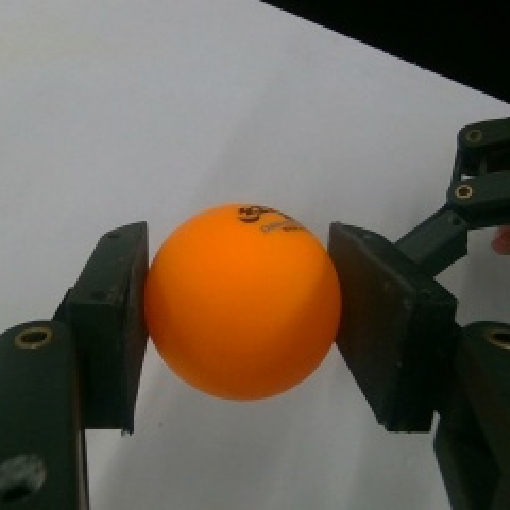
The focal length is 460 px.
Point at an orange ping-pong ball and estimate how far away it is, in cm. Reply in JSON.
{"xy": [241, 300], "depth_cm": 8.2}
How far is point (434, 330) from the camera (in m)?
0.069
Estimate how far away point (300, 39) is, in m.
0.286
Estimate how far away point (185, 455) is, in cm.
14.7
